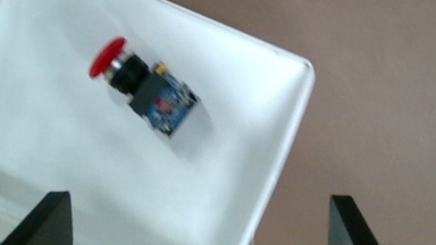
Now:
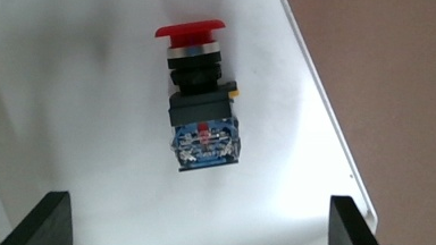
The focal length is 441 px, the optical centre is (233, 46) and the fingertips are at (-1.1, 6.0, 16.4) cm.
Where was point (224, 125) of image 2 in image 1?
[169, 89]
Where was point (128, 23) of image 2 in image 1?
[76, 85]
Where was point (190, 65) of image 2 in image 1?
[121, 74]
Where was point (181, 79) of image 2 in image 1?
[125, 87]
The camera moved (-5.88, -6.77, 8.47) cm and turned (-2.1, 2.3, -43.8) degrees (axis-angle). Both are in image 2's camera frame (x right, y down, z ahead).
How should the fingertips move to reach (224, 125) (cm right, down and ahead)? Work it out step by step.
Match in image 1: (169, 89)
Lens distortion: small
Without the rotation = (169, 89) rotated by (2.1, -2.3, 43.8) degrees = (146, 11)
Parallax in y = 11 − 125 = -114 px
Pixels from centre = 11 − 46 = -35 px
Depth = (focal length × move down − pixels from centre × move ahead) ÷ parallax = (441 × (-6.77) − (-35) × 8.47) ÷ (-114) = (-2985.57 − (-296.45)) ÷ (-114) = -2689.12 ÷ (-114) = 23.6 cm
Right of the camera = (x − centre x) × depth ÷ focal length = (224 − 233) × 23.6 ÷ 441 = -0.5 cm
Down from the camera = (y − centre y) × depth ÷ focal length = (125 − 46) × 23.6 ÷ 441 = 4.2 cm
Offset = (right, down, depth) − fingertips = (-0.5, 4.2, 23.6) − (-1.1, 6.0, 16.4) = (0.6, -1.8, 7.2) cm
Is that point where the fingertips would close? no
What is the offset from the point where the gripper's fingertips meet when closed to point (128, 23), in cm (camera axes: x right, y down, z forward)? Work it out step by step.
Match in image 1: (76, 85)
Lens distortion: small
Without the rotation = (76, 85) rotated by (2.1, -2.3, 43.8) degrees = (80, -57)
Parallax in y = -57 − 23 = -80 px
Pixels from centre = -57 − 46 = -103 px
Depth = (focal length × move down − pixels from centre × move ahead) ÷ parallax = (441 × (-6.77) − (-103) × 8.47) ÷ (-80) = (-2985.57 − (-872.41)) ÷ (-80) = -2113.16 ÷ (-80) = 26.4 cm
Right of the camera = (x − centre x) × depth ÷ focal length = (128 − 233) × 26.4 ÷ 441 = -6.3 cm
Down from the camera = (y − centre y) × depth ÷ focal length = (23 − 46) × 26.4 ÷ 441 = -1.4 cm
Offset = (right, down, depth) − fingertips = (-6.3, -1.4, 26.4) − (-1.1, 6.0, 16.4) = (-5.2, -7.4, 10.0) cm
Is that point where the fingertips would close? no
